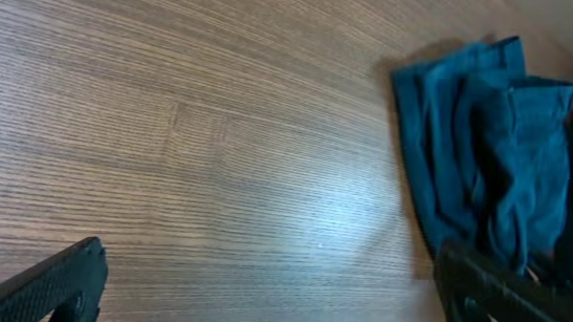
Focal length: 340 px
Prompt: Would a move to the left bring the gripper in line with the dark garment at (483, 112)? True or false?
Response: False

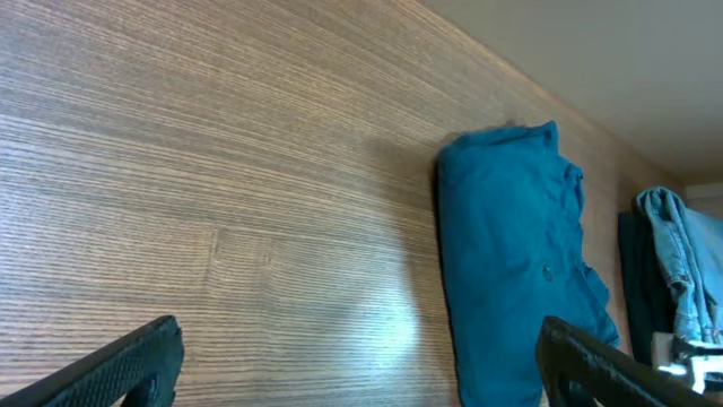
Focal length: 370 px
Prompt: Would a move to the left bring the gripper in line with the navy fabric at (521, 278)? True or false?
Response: False

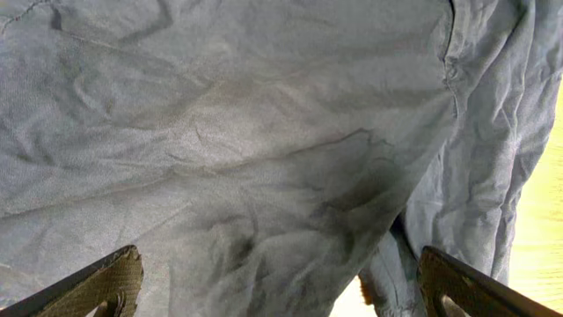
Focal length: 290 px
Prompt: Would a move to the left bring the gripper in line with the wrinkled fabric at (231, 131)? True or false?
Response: True

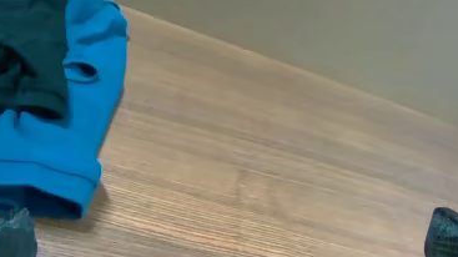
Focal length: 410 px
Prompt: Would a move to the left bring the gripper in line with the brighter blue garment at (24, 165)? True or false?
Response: True

